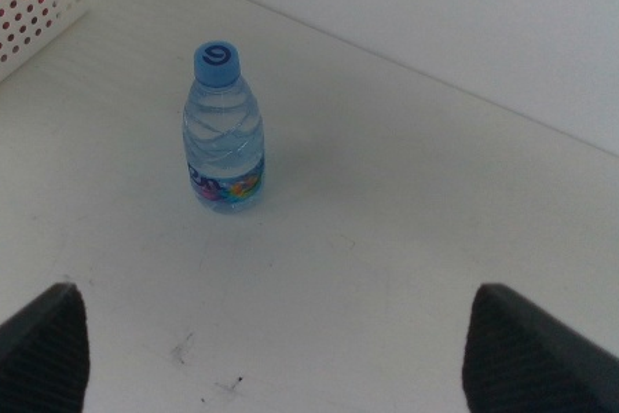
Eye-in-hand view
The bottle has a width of 5.9 centimeters.
